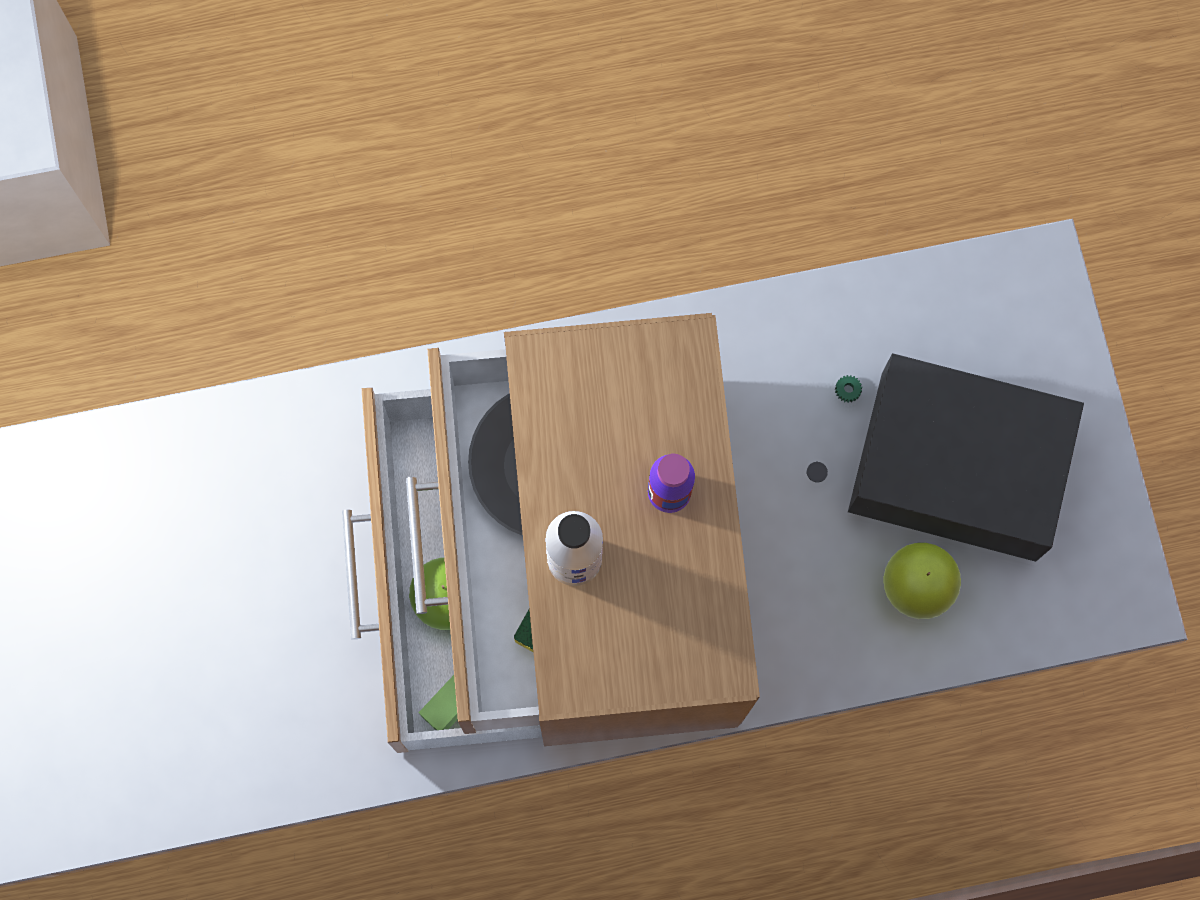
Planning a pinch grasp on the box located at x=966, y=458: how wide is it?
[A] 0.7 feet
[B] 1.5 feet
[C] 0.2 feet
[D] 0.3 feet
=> A
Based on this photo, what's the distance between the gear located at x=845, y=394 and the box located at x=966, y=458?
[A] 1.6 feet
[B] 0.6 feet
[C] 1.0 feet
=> B
